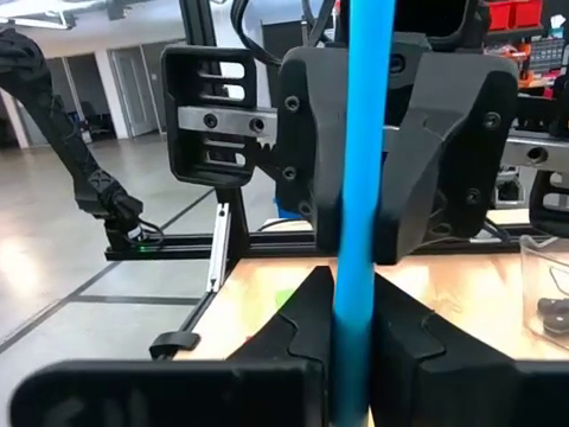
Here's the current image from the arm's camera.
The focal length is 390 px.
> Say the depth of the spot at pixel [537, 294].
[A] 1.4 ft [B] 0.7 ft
[A] 1.4 ft
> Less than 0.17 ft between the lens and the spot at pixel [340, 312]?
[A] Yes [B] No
[B] No
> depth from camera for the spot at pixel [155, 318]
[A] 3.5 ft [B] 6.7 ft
[B] 6.7 ft
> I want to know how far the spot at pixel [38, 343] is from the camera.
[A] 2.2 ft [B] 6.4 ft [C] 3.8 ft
[B] 6.4 ft
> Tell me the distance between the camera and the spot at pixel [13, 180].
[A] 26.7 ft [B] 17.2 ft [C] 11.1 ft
[B] 17.2 ft
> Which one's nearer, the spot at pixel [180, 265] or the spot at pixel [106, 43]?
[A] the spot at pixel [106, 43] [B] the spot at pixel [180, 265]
[B] the spot at pixel [180, 265]
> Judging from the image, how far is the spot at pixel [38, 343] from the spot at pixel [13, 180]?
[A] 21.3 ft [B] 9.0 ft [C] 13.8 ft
[C] 13.8 ft
